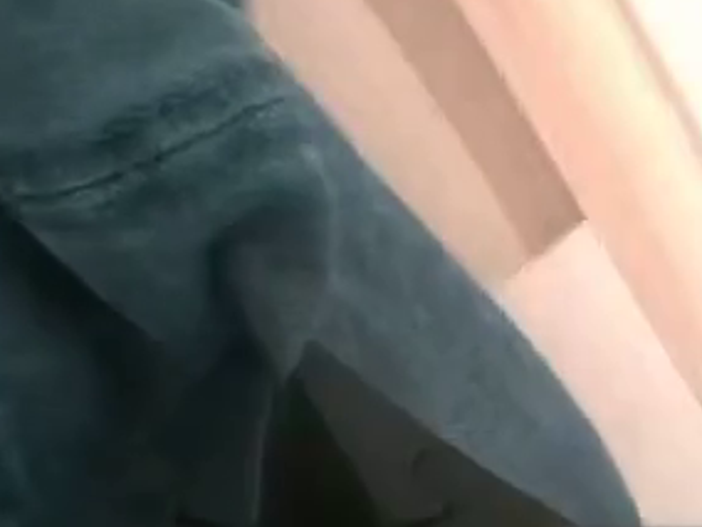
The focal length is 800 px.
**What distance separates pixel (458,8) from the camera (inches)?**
Approximately 6.2in.

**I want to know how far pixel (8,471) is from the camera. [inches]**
The depth is 4.6in.

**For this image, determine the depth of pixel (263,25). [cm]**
Pixel (263,25) sits about 14.6cm away.

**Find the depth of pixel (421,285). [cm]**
About 14.5cm.

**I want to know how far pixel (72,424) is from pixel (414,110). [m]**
Approximately 0.086m.

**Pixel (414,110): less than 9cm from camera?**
Nope

